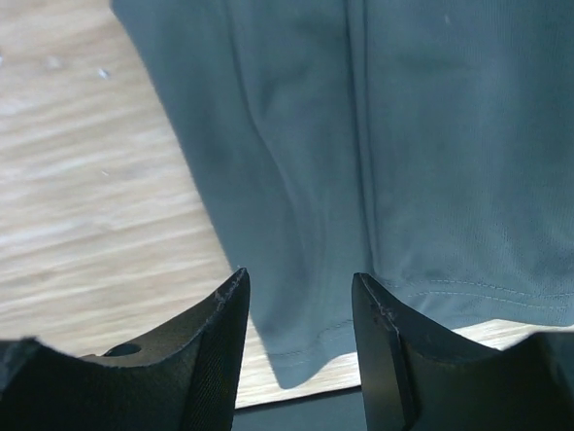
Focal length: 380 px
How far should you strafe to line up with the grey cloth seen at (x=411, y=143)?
Right 4.8 cm.
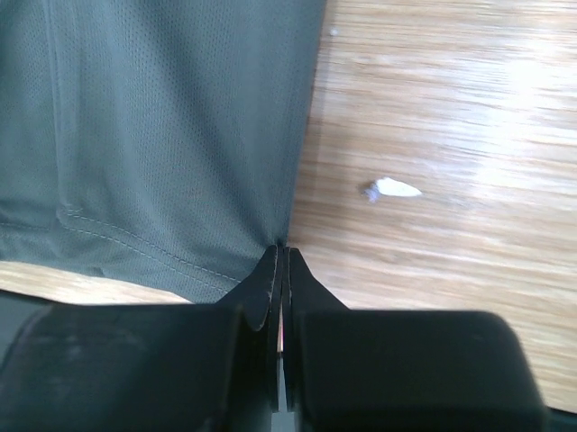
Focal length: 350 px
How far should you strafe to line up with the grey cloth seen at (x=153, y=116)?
Left 5.2 cm.
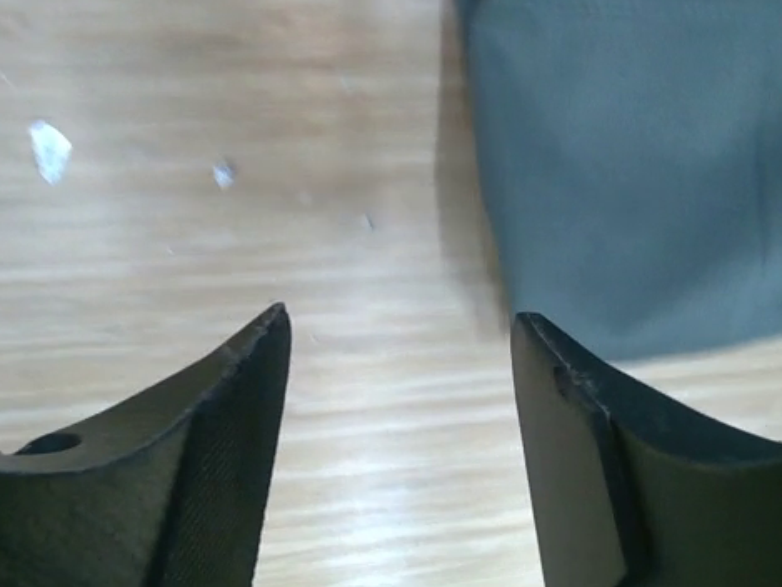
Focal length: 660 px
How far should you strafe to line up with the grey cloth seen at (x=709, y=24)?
Right 8.3 cm.
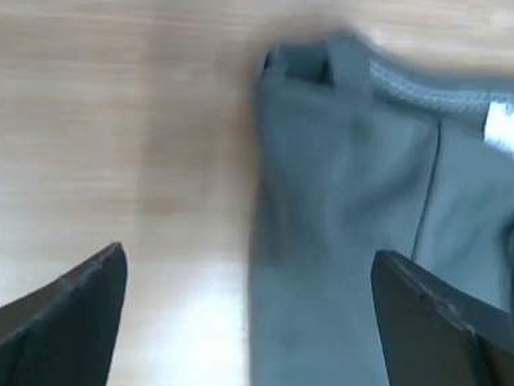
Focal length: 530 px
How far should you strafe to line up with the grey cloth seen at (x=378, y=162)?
Right 4.3 cm.
